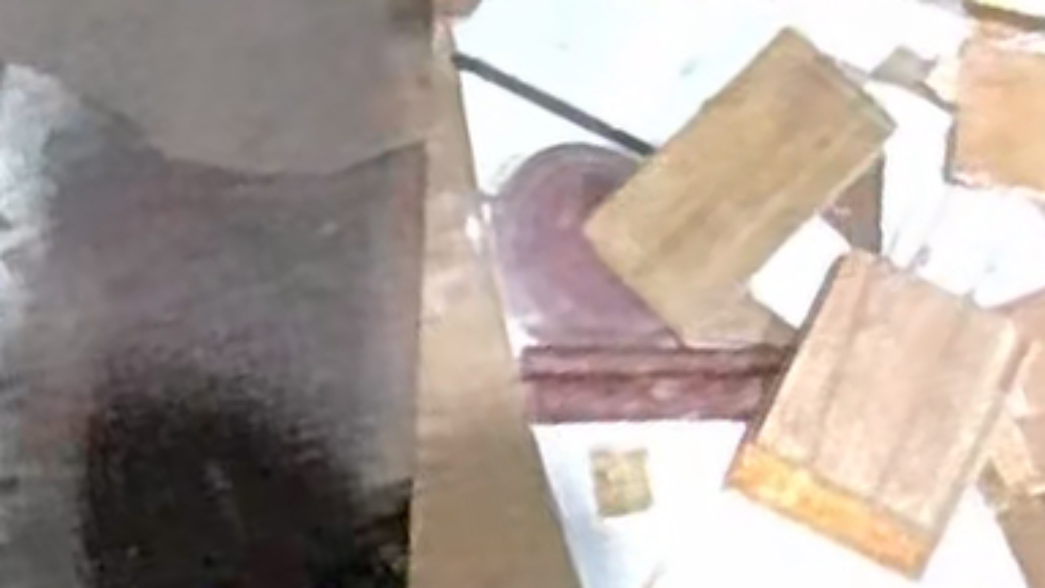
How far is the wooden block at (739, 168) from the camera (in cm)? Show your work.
Opposite edges: (847, 74), (635, 296)
Real size ≈ 11.5 cm
Apparent size = √((847 − 635)² + (296 − 74)²) = 307 px
Focal length ≈ 1970 px
Depth = focal length × real size / apparent size = 1970 × 11.5 / 307 = 73.8 cm
